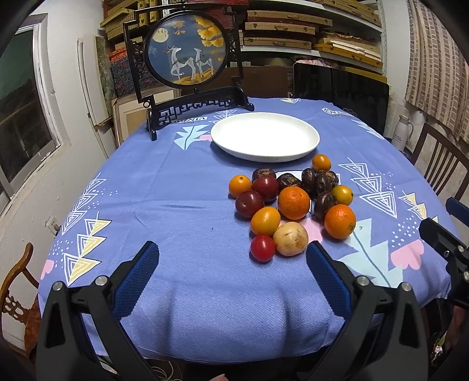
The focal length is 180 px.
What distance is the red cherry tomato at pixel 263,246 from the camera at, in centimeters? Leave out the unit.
19.2
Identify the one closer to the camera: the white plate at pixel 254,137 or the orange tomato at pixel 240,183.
orange tomato
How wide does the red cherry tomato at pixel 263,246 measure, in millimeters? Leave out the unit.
28
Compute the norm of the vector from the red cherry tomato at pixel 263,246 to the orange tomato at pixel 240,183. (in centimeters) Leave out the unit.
10.8
